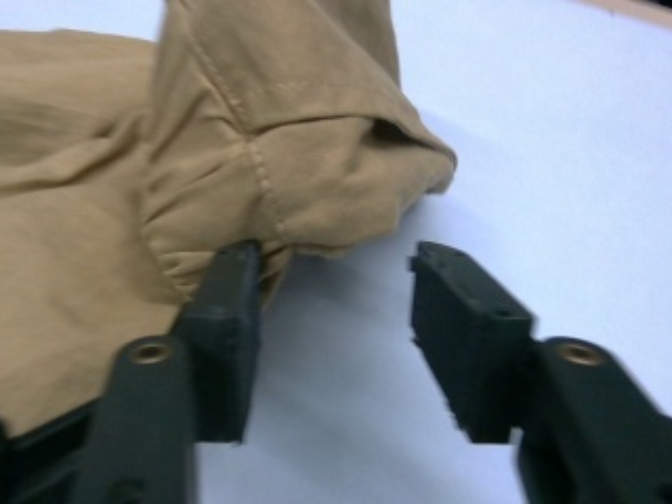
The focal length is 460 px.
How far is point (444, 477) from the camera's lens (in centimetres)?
13.6

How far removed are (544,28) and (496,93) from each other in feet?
0.263

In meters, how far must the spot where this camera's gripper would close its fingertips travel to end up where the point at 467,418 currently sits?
0.047

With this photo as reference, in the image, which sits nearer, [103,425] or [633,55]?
[103,425]

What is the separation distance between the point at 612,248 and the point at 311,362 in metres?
0.134

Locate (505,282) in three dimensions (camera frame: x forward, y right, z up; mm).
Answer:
(178, 63, -12)

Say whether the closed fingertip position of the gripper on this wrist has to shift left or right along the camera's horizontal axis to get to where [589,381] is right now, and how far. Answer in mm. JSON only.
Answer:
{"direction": "right", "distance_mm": 36}

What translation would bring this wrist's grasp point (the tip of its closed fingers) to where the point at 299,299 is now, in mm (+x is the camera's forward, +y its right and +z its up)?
(49, -12, -10)

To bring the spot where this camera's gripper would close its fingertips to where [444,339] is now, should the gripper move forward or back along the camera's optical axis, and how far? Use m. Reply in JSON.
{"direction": "back", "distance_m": 0.027}

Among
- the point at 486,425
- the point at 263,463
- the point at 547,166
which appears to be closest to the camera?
the point at 486,425

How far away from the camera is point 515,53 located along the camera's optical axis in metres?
0.268

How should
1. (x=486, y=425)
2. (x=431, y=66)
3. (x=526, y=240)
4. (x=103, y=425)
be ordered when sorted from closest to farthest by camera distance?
(x=103, y=425) < (x=486, y=425) < (x=526, y=240) < (x=431, y=66)

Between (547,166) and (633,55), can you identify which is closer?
(547,166)

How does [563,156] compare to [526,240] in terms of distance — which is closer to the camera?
[526,240]

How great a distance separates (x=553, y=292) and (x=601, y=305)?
0.059 feet

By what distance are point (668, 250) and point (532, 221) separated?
56mm

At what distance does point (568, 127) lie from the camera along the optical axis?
236 millimetres

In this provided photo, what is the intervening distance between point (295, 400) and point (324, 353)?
0.71 inches

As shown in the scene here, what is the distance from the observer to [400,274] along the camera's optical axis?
173 millimetres

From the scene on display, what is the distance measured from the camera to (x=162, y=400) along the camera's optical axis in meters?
0.059

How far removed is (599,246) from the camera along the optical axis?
195 mm

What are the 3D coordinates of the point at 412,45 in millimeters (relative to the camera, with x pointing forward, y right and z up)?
(261, 43, 117)

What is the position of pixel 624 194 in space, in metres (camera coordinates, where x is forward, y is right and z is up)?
(0.214, 0.128, 0.026)

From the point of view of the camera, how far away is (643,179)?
22.1 cm

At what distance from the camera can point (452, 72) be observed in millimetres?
251

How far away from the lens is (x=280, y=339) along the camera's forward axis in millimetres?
152

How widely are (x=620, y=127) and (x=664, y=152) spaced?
0.075ft
